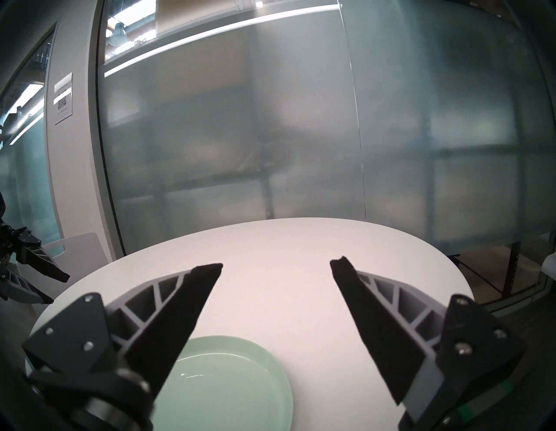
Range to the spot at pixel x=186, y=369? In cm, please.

21.6 centimetres.

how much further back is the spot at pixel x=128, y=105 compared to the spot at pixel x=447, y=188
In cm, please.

14.6 centimetres.

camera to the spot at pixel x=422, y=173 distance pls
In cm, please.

87.1 centimetres.

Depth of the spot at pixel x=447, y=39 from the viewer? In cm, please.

72.4 centimetres.

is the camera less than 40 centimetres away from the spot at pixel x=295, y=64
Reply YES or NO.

NO.

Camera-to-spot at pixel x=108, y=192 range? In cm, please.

110.7 centimetres.

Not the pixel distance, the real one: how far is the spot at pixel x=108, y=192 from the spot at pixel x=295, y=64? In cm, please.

119.7 centimetres.

